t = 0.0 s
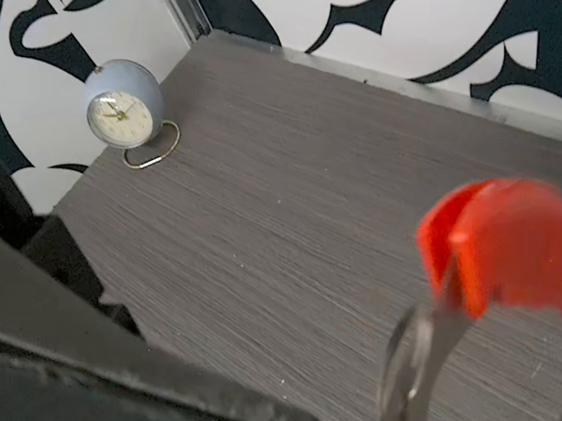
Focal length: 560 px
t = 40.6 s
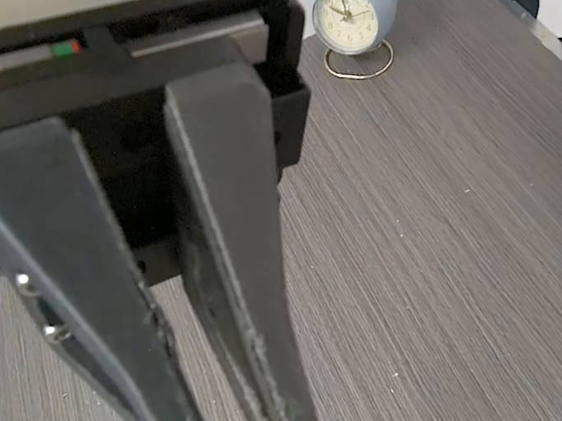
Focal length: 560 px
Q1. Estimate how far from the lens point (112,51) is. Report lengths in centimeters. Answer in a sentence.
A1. In this image, the depth of point (112,51) is roughly 11.3 cm.

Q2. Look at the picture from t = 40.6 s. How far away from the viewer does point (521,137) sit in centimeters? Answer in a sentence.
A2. In camera coordinates, point (521,137) has a depth of 52.6 cm.

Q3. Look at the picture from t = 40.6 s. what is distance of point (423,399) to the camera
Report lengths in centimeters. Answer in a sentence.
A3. Measured from the camera, point (423,399) is 40.8 cm away.

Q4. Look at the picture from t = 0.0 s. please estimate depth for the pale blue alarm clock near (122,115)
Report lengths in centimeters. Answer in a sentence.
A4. From the lens, the pale blue alarm clock near (122,115) is about 62.0 cm away.

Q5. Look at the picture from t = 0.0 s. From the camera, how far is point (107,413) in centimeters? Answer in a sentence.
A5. The camera's distance to point (107,413) comes out to 7.8 cm.

